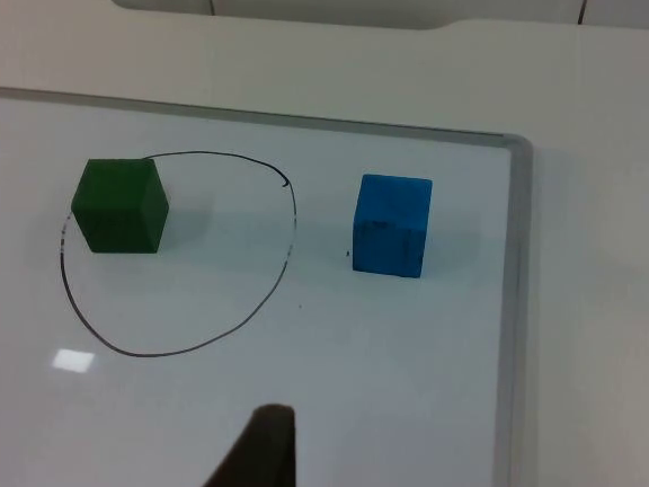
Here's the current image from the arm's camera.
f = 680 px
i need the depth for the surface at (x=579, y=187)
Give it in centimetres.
I'd estimate 53.7 cm.

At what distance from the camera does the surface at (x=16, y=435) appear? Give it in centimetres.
41.1 cm or so.

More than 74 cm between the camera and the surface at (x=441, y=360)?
Nope

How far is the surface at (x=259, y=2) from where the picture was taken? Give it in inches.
30.4 in from the camera.

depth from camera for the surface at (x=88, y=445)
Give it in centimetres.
Approximately 40.3 cm.

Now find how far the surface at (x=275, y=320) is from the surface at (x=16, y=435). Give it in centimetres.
My estimate is 17.1 cm.

